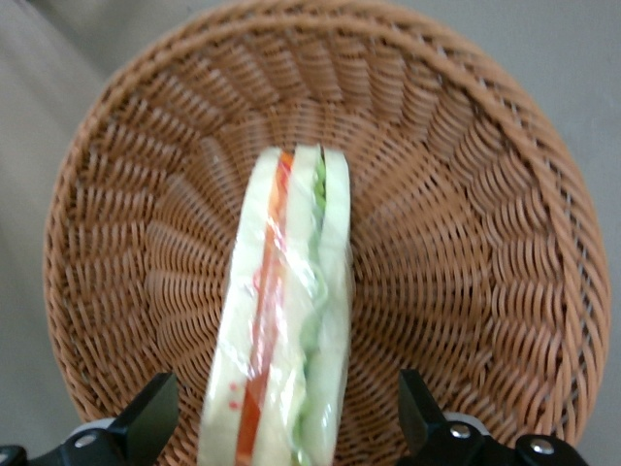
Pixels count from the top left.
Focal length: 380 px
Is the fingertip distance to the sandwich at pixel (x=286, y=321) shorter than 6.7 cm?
yep
